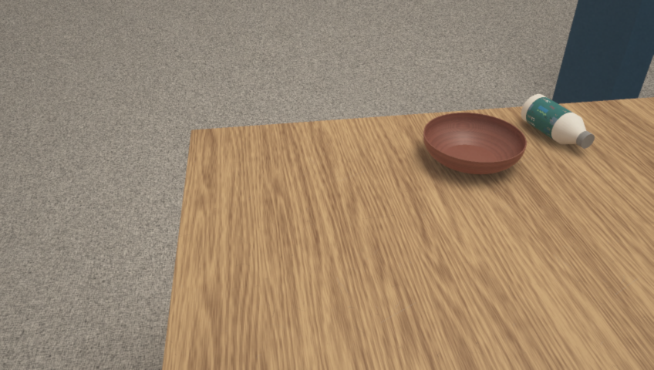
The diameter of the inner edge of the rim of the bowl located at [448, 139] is 17.6 cm.
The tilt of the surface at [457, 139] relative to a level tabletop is 29°.
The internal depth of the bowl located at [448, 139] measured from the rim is 4.8 cm.
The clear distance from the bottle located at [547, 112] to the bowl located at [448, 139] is 8.3 cm.
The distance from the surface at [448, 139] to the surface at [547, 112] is 19.8 cm.
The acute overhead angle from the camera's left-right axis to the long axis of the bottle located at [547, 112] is 67°.
